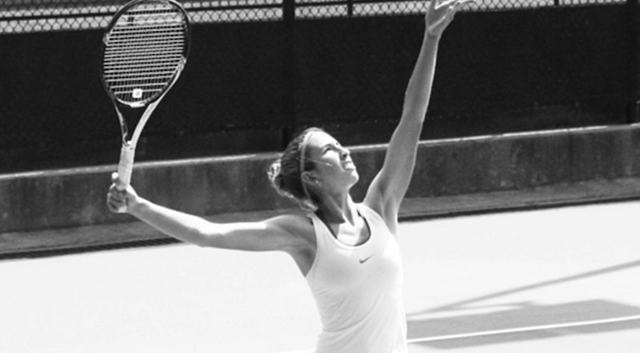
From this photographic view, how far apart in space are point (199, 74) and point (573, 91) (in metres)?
3.98

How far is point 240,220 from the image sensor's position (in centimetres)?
2664

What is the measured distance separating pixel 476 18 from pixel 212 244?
699 inches

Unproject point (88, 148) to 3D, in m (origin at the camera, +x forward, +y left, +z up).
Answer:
(26.49, 1.64, 0.20)

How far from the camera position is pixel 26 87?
84.3 feet

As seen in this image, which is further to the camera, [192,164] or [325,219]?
[192,164]

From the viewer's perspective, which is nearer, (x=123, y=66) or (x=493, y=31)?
(x=123, y=66)

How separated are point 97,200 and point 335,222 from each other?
14.7m

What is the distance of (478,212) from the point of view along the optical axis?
1074 inches

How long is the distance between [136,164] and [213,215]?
3.22ft

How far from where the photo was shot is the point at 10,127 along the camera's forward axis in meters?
25.7

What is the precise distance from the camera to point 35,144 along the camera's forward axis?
2588 centimetres

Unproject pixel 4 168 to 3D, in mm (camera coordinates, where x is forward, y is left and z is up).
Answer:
(25916, 2191, 54)

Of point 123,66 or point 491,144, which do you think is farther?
point 491,144

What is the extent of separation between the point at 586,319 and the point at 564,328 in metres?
0.48

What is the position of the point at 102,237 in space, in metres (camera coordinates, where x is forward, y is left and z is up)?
(25.47, 1.48, -0.42)

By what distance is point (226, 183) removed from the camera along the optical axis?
2692cm

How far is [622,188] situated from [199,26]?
4.10 m

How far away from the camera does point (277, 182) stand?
37.7ft

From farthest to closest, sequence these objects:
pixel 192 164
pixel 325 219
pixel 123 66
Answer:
pixel 192 164
pixel 123 66
pixel 325 219

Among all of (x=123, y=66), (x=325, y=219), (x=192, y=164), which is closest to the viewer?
(x=325, y=219)

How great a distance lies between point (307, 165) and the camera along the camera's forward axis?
36.9 feet

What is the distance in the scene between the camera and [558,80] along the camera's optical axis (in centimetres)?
2947
